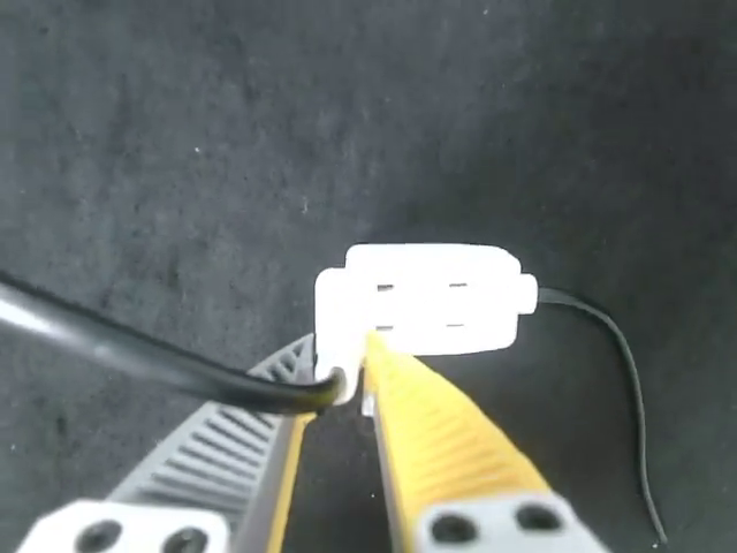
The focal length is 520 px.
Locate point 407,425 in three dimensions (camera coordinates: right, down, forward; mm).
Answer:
(9, 29, 99)

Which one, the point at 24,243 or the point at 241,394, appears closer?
the point at 241,394

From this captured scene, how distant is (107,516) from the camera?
0.236 ft

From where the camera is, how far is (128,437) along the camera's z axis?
17.9 centimetres

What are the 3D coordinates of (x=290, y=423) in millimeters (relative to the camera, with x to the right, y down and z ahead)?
(-13, 30, 102)

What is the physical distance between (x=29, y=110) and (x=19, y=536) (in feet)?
0.499

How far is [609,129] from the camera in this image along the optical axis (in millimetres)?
153

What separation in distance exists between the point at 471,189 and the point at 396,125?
0.030m

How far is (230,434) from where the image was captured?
0.092m

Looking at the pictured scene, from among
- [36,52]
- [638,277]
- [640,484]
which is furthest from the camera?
[640,484]

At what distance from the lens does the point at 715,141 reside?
15.5 centimetres

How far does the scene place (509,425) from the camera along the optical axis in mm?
184

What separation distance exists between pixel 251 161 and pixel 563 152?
0.300ft

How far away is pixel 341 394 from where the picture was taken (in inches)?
4.69

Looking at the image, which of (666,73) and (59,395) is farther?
(59,395)

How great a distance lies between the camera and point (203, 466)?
85mm

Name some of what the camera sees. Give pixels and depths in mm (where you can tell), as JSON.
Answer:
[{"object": "outlet socket", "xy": [426, 296]}, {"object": "thin black lead", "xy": [633, 380], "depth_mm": 180}, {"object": "thick black cable", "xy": [138, 351]}, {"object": "small white two-prong plug", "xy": [337, 313]}]

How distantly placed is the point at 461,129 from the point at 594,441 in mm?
121
